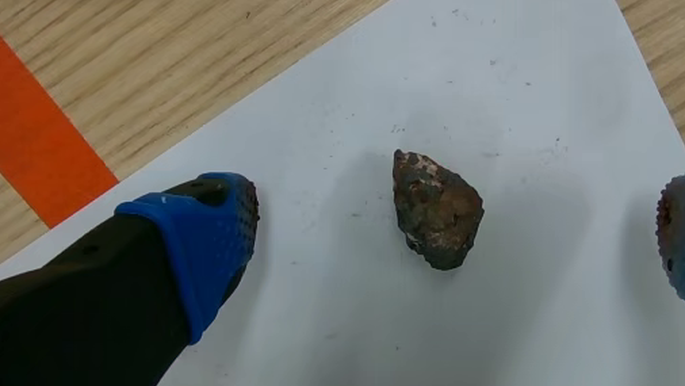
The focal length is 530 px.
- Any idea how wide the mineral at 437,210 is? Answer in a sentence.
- The mineral at 437,210 is approximately 0.022m in width.
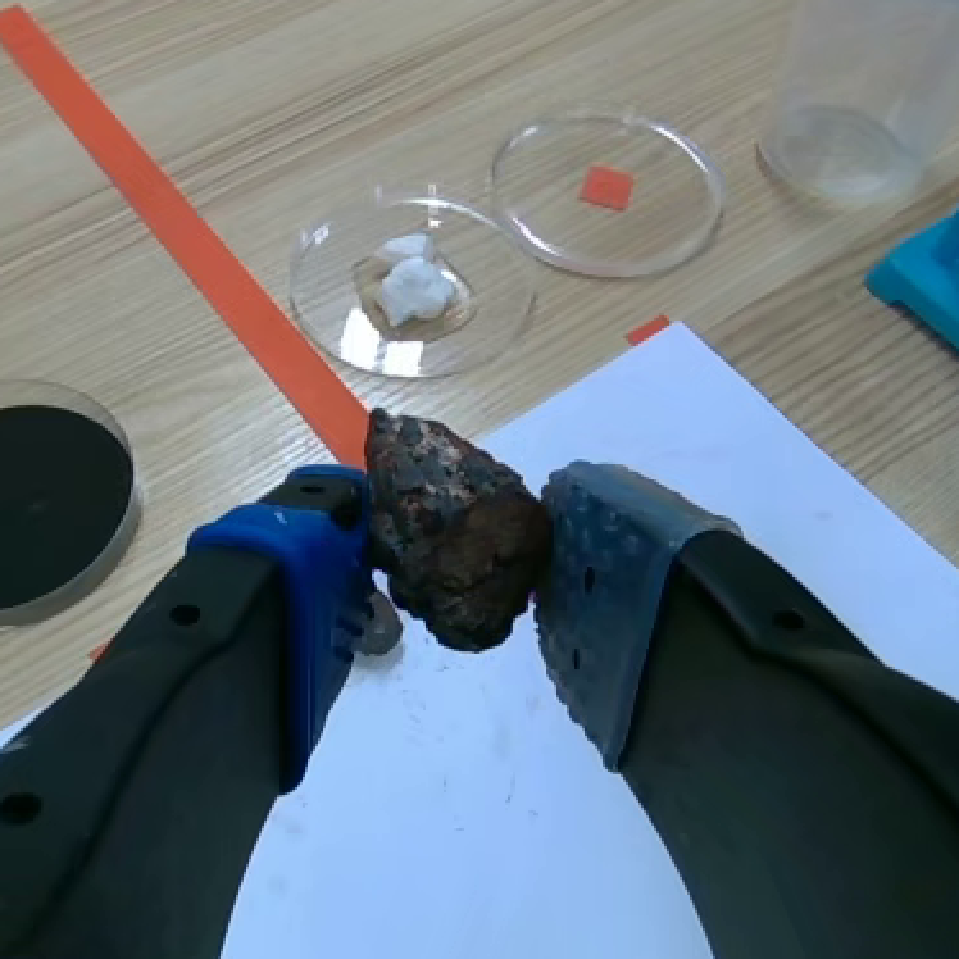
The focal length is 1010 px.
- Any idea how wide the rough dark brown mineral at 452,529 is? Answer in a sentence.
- The rough dark brown mineral at 452,529 is approximately 0.026m in width.
